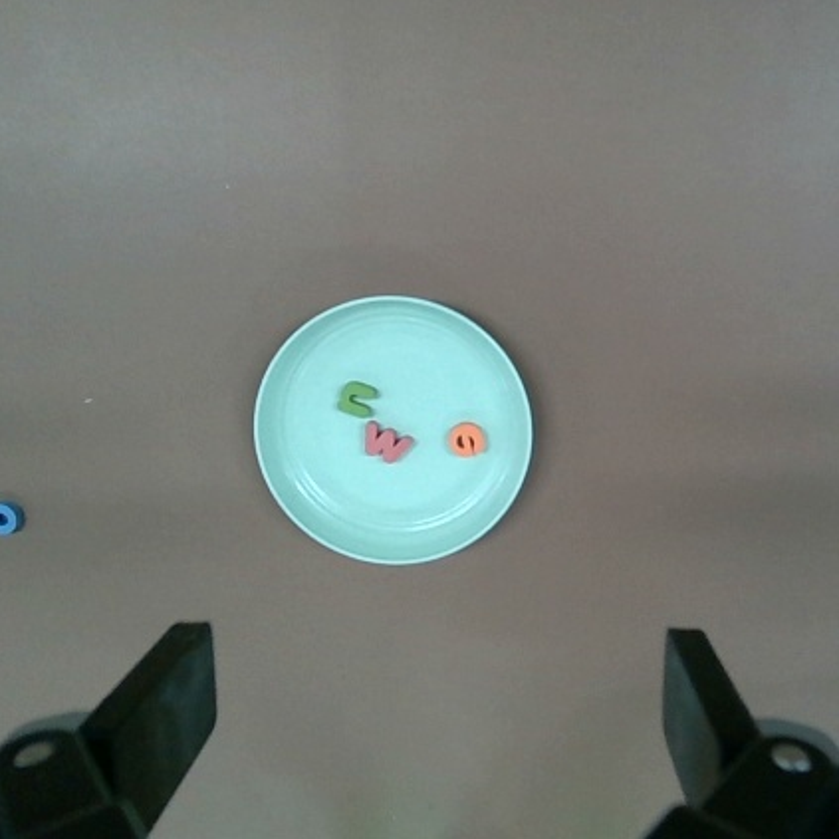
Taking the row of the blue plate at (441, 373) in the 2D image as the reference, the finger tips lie below it.
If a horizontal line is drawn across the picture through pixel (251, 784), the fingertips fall above it.
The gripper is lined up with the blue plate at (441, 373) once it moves 2.6 centimetres to the left and 0.8 centimetres up.
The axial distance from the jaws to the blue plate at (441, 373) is 39.8 centimetres.
